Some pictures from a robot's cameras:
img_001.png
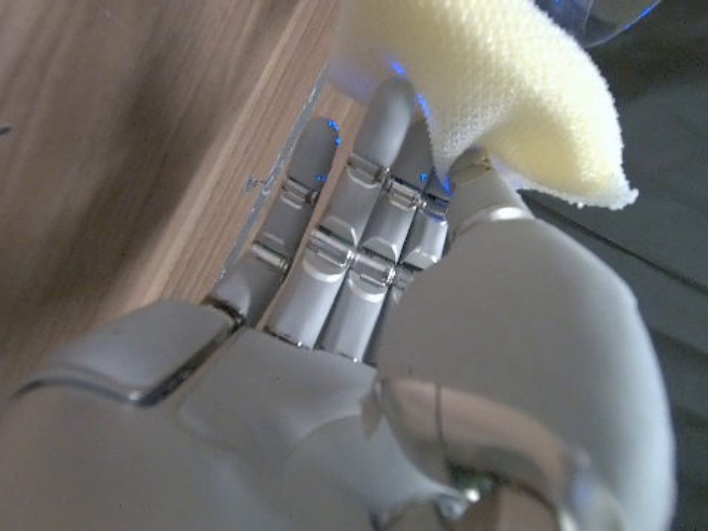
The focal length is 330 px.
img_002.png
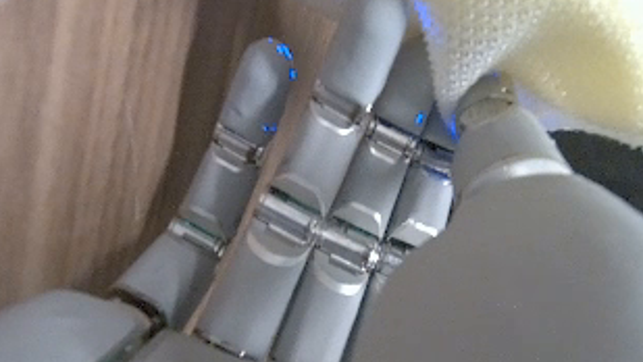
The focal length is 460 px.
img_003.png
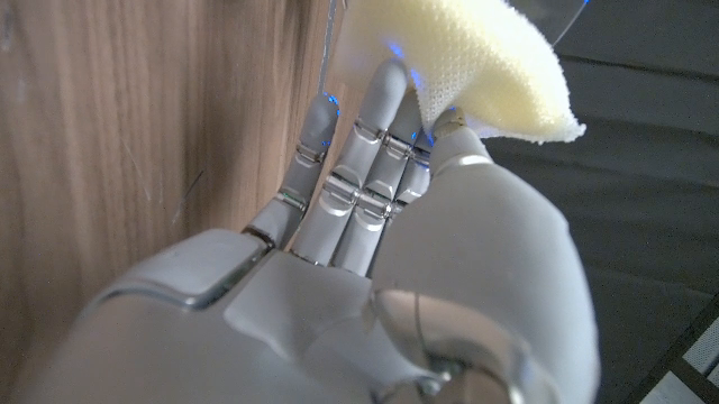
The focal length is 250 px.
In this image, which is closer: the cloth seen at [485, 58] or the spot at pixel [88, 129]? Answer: The cloth seen at [485, 58]
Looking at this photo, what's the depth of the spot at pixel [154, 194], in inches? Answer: Approximately 5.8 in
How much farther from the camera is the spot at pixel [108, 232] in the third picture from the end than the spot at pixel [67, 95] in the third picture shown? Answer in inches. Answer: 2.4 in
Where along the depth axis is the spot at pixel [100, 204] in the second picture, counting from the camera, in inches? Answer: Approximately 5.0 in
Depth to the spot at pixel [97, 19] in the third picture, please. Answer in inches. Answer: Approximately 4.1 in
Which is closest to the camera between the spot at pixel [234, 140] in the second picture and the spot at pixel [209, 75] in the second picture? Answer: The spot at pixel [234, 140] in the second picture
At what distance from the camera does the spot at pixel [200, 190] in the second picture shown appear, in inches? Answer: Approximately 4.5 in
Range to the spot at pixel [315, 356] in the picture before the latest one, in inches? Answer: Approximately 4.1 in
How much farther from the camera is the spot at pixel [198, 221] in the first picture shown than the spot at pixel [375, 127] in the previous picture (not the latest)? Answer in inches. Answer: 4.2 in
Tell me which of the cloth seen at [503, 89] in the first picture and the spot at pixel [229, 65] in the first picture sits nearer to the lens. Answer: The cloth seen at [503, 89] in the first picture
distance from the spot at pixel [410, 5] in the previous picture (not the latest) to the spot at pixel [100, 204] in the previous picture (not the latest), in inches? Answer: Approximately 3.7 in
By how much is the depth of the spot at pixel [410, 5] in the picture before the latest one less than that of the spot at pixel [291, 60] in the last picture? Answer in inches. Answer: 5.3 in
